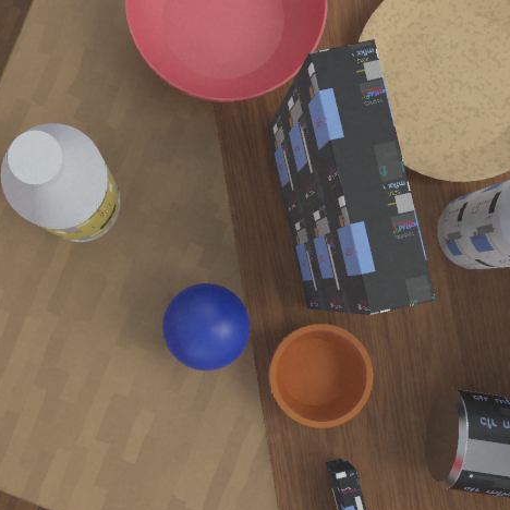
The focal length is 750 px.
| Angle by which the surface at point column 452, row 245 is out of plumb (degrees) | 0 deg |
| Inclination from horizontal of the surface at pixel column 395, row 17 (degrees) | 25 deg |
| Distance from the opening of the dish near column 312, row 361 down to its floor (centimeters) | 3 cm |
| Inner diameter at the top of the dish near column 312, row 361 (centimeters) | 7 cm |
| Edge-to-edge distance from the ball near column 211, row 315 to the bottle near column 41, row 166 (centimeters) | 8 cm |
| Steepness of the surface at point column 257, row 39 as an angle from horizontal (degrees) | 0 deg |
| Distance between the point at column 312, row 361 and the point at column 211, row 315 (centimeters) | 11 cm |
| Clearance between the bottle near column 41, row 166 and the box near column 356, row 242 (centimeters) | 13 cm |
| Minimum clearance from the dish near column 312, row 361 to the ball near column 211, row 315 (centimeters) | 2 cm |
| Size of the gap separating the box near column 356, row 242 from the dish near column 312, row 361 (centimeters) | 1 cm |
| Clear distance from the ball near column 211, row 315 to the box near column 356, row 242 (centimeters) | 5 cm |
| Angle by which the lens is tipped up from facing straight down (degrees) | 7 deg |
